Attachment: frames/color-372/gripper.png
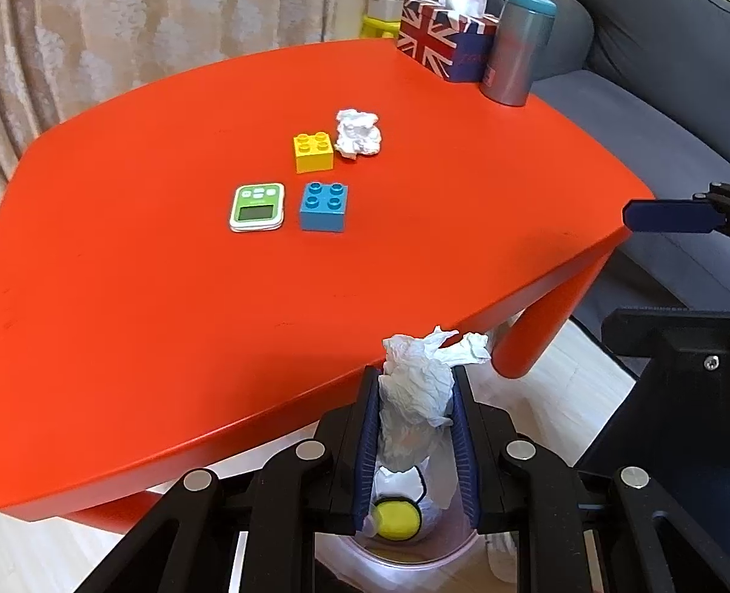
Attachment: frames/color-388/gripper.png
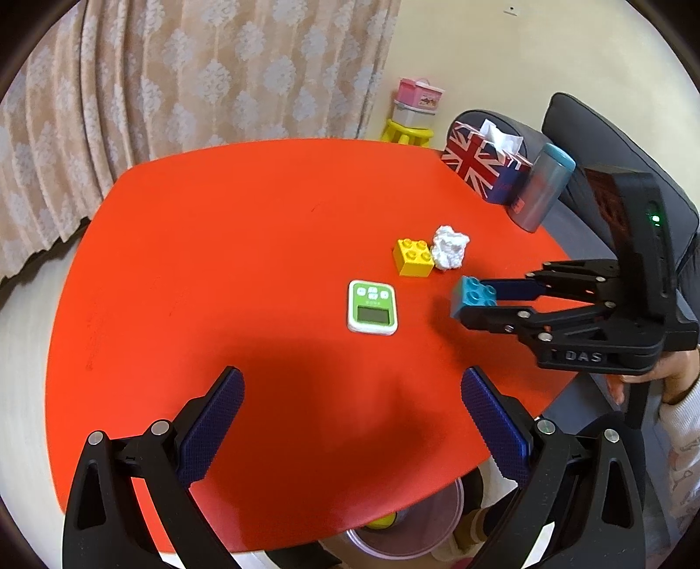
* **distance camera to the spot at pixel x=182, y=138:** 0.76 meters
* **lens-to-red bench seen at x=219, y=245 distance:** 0.23 meters
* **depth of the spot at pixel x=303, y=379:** 0.17 meters
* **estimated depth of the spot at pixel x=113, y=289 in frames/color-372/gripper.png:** 0.22 meters
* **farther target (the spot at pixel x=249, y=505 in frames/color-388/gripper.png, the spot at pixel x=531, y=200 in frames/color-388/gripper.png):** the spot at pixel x=531, y=200 in frames/color-388/gripper.png
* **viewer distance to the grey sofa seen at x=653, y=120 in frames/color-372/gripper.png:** 0.60 meters
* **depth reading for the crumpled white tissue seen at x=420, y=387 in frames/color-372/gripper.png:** 0.11 meters
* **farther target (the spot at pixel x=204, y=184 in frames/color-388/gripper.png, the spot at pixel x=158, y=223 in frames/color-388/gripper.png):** the spot at pixel x=204, y=184 in frames/color-388/gripper.png
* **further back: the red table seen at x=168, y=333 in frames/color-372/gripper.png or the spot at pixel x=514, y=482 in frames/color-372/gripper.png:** the red table seen at x=168, y=333 in frames/color-372/gripper.png
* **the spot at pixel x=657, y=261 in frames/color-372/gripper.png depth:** 0.49 meters
